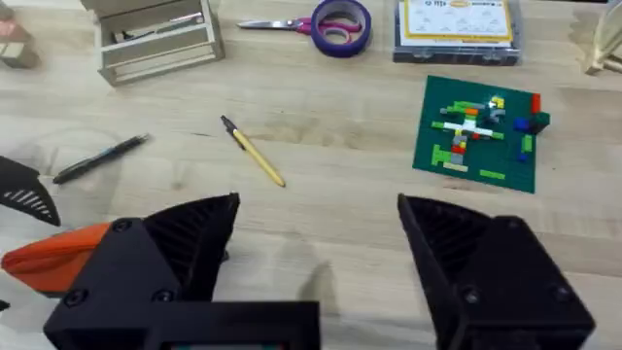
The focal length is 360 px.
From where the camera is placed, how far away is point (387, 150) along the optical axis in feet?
1.67

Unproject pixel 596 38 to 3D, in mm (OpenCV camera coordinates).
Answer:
(439, -205, 555)

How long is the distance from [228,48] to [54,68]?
296mm

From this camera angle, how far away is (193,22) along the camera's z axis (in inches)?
23.99

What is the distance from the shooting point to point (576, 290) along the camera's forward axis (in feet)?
1.40

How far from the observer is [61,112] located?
0.56m

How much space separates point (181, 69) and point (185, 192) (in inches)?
8.58

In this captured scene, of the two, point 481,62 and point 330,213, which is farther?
point 481,62

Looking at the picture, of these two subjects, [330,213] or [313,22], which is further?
[313,22]

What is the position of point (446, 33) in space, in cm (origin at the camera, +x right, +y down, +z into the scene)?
(19.9, -20.6, 53.9)

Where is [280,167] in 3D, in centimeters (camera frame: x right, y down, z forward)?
(-5.0, -0.2, 50.7)

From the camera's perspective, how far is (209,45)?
0.57 meters

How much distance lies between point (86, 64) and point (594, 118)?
0.80 m

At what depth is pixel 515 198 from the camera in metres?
0.47

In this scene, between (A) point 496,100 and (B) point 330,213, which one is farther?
(A) point 496,100

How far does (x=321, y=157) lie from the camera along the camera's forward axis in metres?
0.51

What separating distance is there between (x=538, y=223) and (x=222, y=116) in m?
0.46

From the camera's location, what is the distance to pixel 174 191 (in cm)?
50.1

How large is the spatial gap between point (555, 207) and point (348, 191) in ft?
0.89

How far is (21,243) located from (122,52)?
0.31 m

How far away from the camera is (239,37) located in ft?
1.99

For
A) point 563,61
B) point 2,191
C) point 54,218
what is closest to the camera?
point 2,191

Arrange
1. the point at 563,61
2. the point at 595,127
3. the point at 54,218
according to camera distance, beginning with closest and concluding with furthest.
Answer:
the point at 54,218 → the point at 595,127 → the point at 563,61
